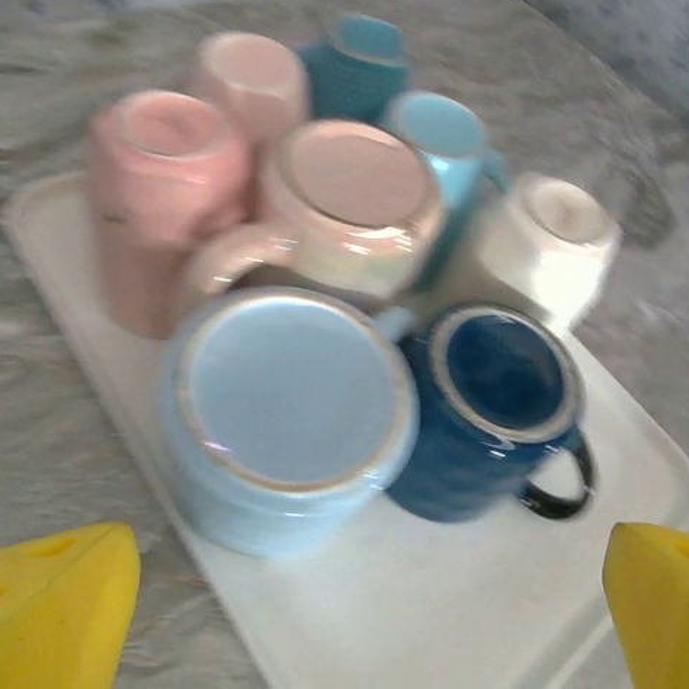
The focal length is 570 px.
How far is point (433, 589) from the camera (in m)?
0.278
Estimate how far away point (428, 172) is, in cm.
26.9
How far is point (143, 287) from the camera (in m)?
0.280
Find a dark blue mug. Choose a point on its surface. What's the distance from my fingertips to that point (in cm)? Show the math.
Where the fingertips would meet: pixel (371, 555), depth ≈ 9.3 cm
Dark blue mug: pixel (499, 384), depth ≈ 25.3 cm
Ahead = object depth - fingertip depth = 25.3 - 9.3 = 16.0 cm
Right of the fingertips ≈ 5.9 cm
Down from the fingertips ≈ -1.6 cm
Distance = √(ahead² + right² + down²) = √(16.0² + 5.9² + (-1.6)²) = 17.1 cm
